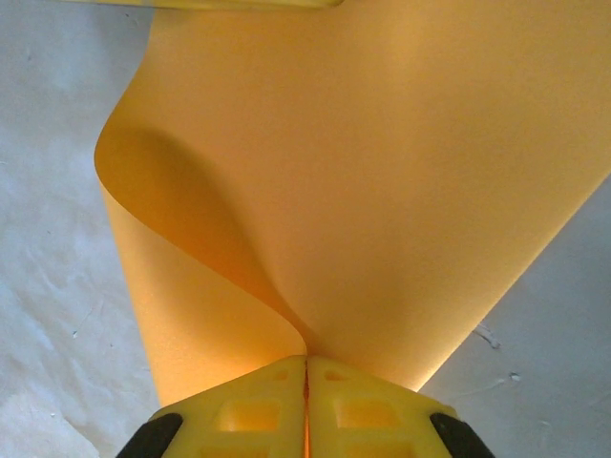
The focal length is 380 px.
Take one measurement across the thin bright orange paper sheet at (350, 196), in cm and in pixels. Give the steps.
Actual size: about 11.7 cm
Edge pixels: (108, 210), (598, 182)
Size in the image = sqrt((598 - 108)^2 + (210 - 182)^2) = 491 px
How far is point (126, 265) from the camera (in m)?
0.111
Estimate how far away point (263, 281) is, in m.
0.094
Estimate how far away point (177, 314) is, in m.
0.106
